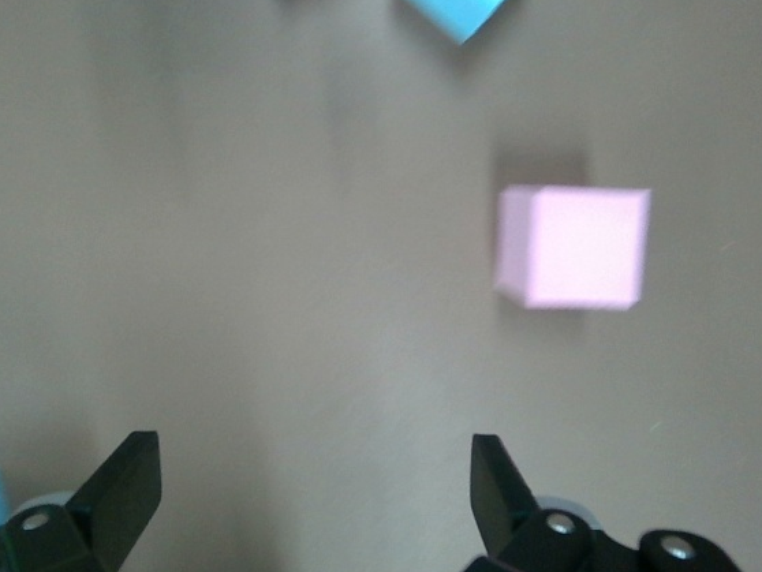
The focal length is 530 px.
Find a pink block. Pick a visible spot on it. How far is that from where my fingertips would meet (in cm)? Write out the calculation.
Where the fingertips would meet: pixel (315, 464), depth ≈ 16.4 cm
Pink block: pixel (570, 243), depth ≈ 28.5 cm
Forward = object depth - fingertip depth = 28.5 - 16.4 = 12.1 cm
Right of the fingertips ≈ 13.0 cm
Down from the fingertips ≈ -7.3 cm
Straight-line distance = √(forward² + right² + down²) = √(12.1² + 13.0² + (-7.3)²) = 19.2 cm
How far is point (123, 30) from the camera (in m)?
0.323
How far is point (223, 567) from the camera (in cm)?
37.3
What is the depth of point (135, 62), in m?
0.325
